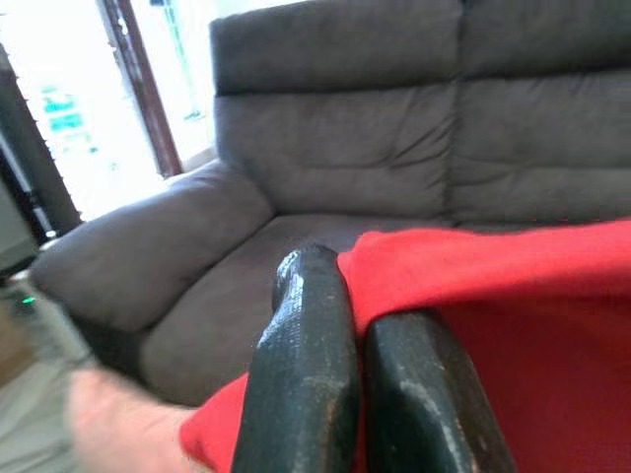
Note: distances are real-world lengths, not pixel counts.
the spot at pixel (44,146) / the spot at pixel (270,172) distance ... 740 mm
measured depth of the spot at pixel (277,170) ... 967 mm
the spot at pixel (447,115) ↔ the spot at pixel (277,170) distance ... 402 mm
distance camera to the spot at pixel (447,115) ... 850 mm
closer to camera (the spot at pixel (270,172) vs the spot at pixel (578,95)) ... the spot at pixel (578,95)
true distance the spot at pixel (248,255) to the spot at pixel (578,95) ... 719 mm
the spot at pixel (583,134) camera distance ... 779 mm
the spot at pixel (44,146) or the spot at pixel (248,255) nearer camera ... the spot at pixel (248,255)
